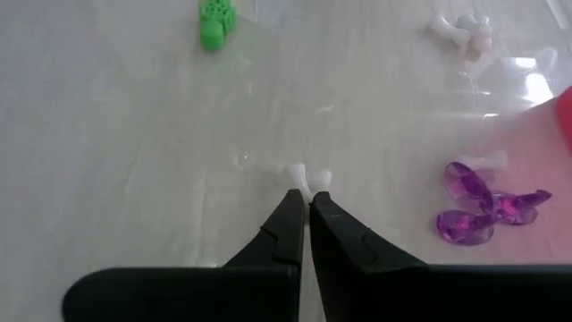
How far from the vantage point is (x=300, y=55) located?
157mm

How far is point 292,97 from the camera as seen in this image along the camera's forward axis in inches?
5.71

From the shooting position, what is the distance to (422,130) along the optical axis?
0.14 metres

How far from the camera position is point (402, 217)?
0.12 meters

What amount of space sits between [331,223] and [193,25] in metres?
0.14

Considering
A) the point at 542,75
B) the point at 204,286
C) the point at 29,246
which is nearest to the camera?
the point at 204,286

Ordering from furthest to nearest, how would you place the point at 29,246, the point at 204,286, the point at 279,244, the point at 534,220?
the point at 534,220, the point at 29,246, the point at 279,244, the point at 204,286

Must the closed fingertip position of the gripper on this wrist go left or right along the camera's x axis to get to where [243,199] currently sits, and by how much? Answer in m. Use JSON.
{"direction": "left", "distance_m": 0.028}

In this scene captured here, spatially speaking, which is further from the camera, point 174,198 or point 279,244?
point 174,198

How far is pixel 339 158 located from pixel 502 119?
0.305 feet

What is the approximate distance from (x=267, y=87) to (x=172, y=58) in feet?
0.17

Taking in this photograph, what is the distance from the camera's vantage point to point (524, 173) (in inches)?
5.43

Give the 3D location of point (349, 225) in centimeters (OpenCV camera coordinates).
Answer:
(1.7, 1.8, 7.8)

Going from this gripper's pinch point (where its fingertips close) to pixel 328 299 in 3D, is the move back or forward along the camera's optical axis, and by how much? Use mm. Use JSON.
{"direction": "back", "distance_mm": 29}

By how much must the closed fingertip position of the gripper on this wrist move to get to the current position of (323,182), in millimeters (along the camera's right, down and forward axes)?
(6, -8, 18)

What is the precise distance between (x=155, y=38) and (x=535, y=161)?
204 mm

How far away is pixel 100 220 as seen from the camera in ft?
0.37

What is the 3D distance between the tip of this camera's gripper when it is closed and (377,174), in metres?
0.04

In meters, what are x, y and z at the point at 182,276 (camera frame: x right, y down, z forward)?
(-0.012, 0.014, 0.034)

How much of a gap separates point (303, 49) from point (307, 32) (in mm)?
14

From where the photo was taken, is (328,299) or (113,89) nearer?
(328,299)

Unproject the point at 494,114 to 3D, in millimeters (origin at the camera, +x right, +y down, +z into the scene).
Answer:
(110, -23, 151)

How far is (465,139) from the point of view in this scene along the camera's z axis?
0.14m

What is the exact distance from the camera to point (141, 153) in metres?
0.13

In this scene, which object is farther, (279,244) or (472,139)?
(472,139)

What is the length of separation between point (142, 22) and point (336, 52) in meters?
0.11

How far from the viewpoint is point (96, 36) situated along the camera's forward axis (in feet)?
0.50
